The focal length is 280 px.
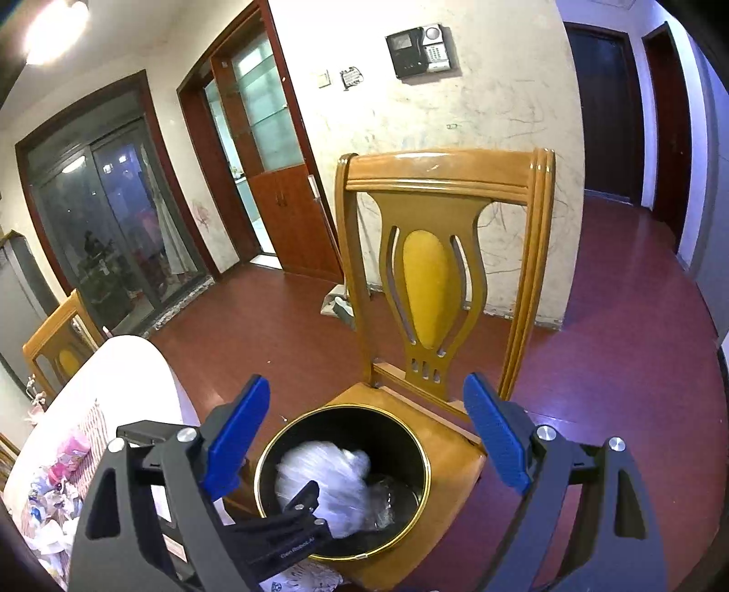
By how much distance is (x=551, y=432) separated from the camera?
66mm

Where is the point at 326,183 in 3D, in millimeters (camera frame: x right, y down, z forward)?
(-241, -676, 1496)

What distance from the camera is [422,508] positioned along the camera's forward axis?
252 mm

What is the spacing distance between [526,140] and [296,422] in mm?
1129

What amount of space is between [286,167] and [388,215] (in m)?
1.485

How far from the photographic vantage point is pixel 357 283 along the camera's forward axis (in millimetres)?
610

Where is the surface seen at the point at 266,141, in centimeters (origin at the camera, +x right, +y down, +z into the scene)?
(-79.1, -122.6, 179.7)

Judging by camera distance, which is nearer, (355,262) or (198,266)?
(355,262)

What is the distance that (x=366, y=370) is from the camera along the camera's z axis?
2.439 ft

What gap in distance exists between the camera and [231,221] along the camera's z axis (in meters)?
2.618

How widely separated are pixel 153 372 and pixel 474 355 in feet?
4.017

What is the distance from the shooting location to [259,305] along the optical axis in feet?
6.702

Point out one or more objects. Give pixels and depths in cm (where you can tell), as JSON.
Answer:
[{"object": "bin", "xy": [425, 460], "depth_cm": 30.1}, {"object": "bag", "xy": [328, 482]}]

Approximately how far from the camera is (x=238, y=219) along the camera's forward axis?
2674 millimetres

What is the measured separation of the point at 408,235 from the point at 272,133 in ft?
6.128

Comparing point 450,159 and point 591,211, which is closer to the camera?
point 450,159

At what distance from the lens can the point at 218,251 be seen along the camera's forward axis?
2621mm

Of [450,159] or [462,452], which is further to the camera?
[462,452]
